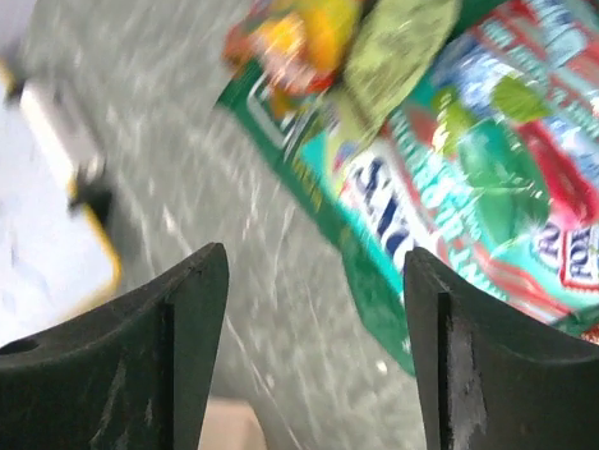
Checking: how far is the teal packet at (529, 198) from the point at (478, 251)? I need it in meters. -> 0.032 m
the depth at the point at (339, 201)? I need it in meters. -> 0.264 m
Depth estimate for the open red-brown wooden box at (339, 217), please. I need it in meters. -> I can't find the open red-brown wooden box in this picture.
